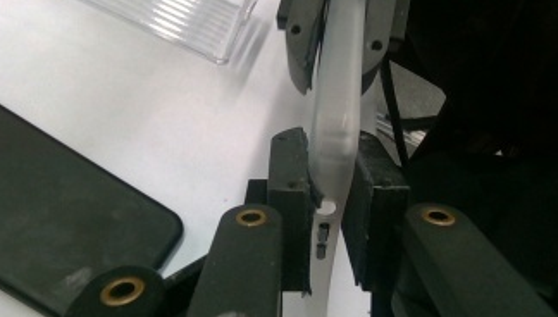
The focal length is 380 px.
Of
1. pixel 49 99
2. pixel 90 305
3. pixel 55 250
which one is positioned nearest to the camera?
pixel 90 305

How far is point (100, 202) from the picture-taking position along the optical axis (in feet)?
0.69

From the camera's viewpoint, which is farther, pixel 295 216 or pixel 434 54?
pixel 434 54

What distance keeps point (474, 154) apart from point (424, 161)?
0.05 m

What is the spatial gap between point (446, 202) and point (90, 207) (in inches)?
10.93

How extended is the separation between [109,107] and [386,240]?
0.23 metres

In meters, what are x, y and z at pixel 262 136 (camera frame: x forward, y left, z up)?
(0.296, 0.013, 0.017)

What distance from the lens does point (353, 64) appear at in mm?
88

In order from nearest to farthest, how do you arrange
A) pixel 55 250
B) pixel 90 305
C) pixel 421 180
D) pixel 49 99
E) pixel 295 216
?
pixel 90 305 → pixel 295 216 → pixel 55 250 → pixel 49 99 → pixel 421 180

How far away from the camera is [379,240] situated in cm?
7.8

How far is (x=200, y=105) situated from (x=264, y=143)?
57mm

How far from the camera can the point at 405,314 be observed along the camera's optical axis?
72 millimetres

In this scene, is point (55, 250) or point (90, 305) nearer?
point (90, 305)

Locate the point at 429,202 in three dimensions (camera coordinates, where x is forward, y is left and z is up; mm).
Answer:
(327, -132, -39)

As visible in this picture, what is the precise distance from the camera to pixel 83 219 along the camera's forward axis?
0.660 ft

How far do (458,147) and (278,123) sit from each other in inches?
8.35

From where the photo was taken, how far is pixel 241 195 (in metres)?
0.26

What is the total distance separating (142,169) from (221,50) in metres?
0.14

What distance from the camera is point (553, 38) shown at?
0.876 feet

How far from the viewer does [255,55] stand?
34.9cm

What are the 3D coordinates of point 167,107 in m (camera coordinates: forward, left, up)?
(0.278, 0.082, 0.038)

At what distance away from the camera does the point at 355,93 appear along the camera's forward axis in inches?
3.35

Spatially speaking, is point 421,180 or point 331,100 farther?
point 421,180
